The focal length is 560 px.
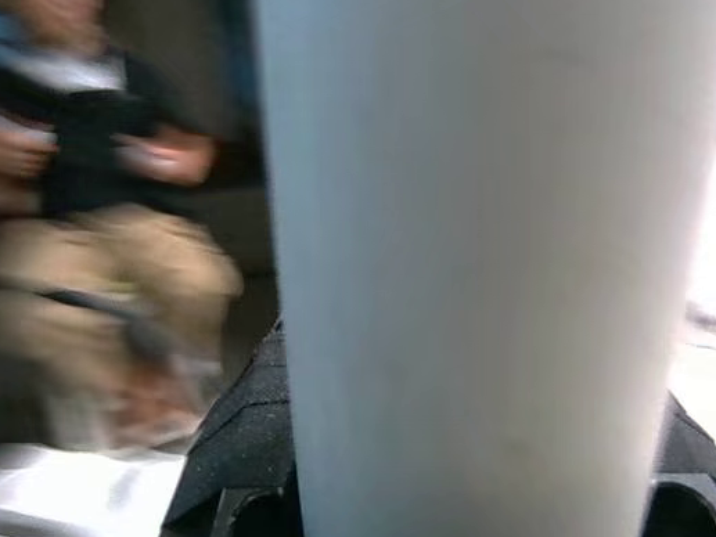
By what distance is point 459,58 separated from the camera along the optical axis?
0.136ft

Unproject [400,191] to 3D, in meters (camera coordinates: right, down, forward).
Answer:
(0.003, -0.006, 0.045)

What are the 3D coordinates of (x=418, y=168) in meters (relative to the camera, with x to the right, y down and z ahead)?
(0.005, -0.008, 0.044)

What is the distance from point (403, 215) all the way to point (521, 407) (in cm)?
2.0

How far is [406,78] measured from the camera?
4.3 centimetres

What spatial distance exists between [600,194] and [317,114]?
24mm

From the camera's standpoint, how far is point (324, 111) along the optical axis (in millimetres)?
46

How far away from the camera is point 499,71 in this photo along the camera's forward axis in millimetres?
41

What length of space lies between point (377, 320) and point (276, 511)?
0.027 m

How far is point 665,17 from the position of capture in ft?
0.134

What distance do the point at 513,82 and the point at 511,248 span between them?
1.2cm

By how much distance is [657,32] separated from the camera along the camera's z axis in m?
0.041

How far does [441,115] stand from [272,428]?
42mm

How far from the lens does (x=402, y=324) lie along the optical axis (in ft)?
0.159

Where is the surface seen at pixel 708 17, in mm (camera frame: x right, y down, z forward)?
(26, -19, 42)

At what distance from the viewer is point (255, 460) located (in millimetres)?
63

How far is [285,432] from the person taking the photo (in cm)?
6.6
